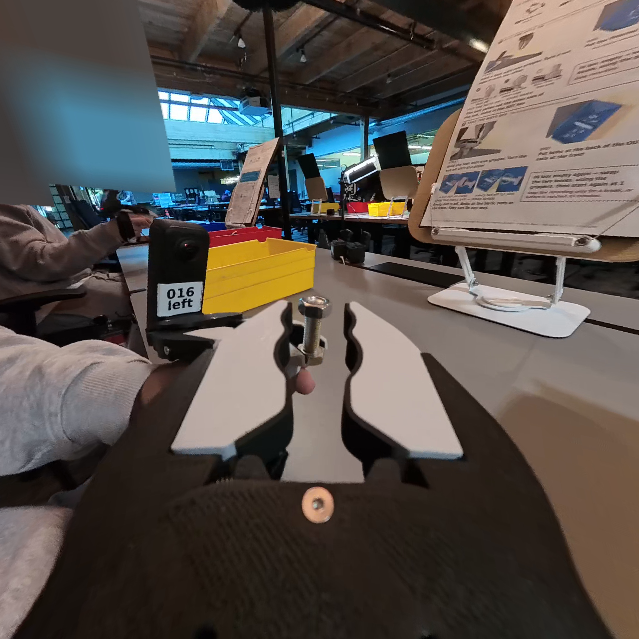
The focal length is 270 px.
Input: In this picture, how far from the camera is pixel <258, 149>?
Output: ~140.1 cm
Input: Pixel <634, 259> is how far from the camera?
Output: ~30.9 cm
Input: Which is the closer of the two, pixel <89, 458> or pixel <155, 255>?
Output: pixel <155, 255>
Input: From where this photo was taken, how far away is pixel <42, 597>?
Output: ~4.2 cm
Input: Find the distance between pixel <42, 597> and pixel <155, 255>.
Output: ~21.5 cm
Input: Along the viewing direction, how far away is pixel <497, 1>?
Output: ~319.4 cm
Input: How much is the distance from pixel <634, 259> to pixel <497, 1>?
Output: ~502.1 cm
